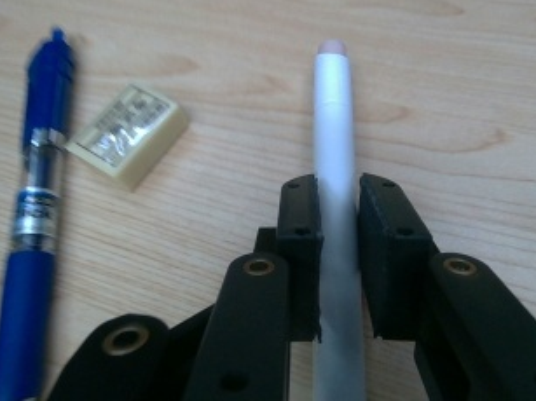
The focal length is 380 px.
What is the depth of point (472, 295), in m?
0.063
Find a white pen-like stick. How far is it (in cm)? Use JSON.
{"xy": [336, 129], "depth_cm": 10.5}
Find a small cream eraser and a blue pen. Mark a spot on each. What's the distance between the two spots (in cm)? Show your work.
Small cream eraser: pixel (130, 138), depth ≈ 12.1 cm
Blue pen: pixel (37, 211), depth ≈ 11.5 cm
Offset across the image ≈ 3.4 cm
Depth offset = 12.1 - 11.5 = 0.6 cm
Distance = √(offset across the image² + depth offset²) = √(3.4² + 0.6²) = 3.5 cm
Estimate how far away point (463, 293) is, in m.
0.064
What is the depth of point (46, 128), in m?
0.129
